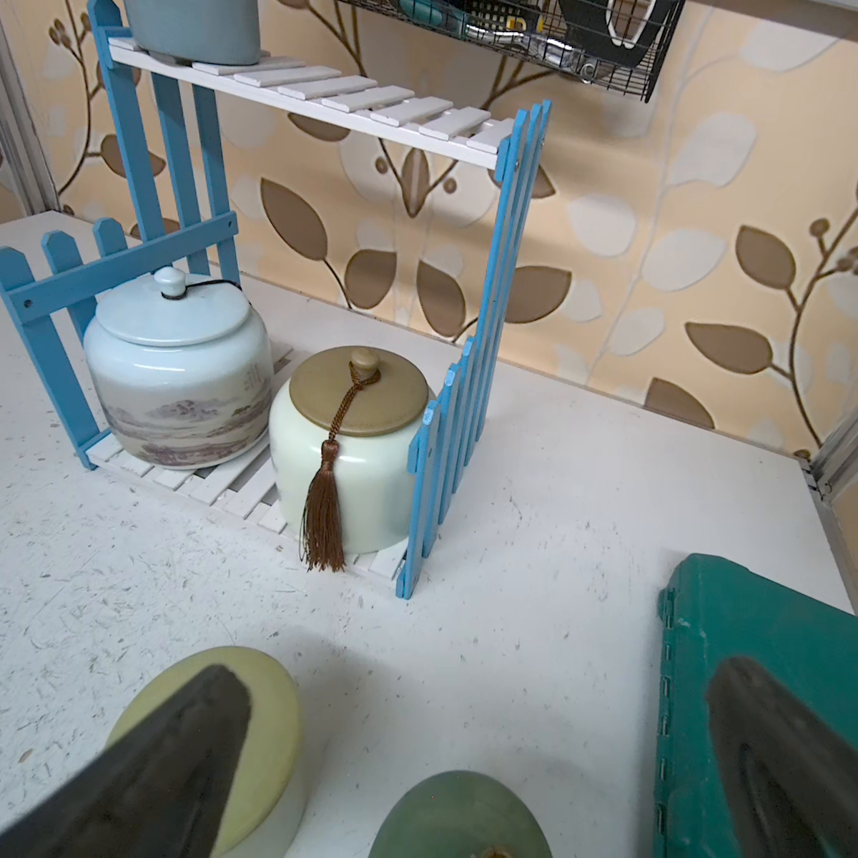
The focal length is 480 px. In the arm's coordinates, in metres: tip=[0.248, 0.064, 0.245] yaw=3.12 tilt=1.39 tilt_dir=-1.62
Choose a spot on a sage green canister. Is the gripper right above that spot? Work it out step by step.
Sage green canister: pixel (462, 817)
Spot straight below the gripper: below the picture
Offset right in the picture: about 0.022 m
Offset up in the picture: about 0.022 m
Picture right, in the arm's axes = (cos(yaw), sin(yaw)) = (cos(3.12), sin(3.12)) = (-1.000, 0.022)
Picture up, in the arm's axes = (-sin(yaw), cos(yaw)) = (-0.022, -1.000)
Move = offset right * picture right + offset up * picture up = 0.022 * (-1.000, 0.022) + 0.022 * (-0.022, -1.000) = (-0.022, -0.022) m
Target = tip + move = (0.248, 0.064) + (-0.022, -0.022) = (0.226, 0.042) m
Distance to move = sqrt((-0.022)^2 + (-0.022)^2) = 0.031 m
Lined up (within 0.02 m)? 0.031 >= 0.02, so no
